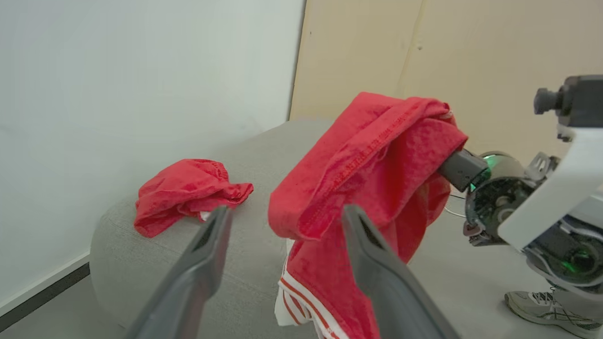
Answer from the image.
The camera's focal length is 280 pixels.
Depth to the point at (483, 175), please.
212 mm

Say which is nearer to the lens: the point at (232, 34) or the point at (92, 109).
the point at (92, 109)

i need the depth for the point at (45, 175)
552 mm

Please report the distance between the lens and the point at (186, 62).
862 mm

Tell me the distance from the viewpoint to the point at (519, 11).
1178 mm

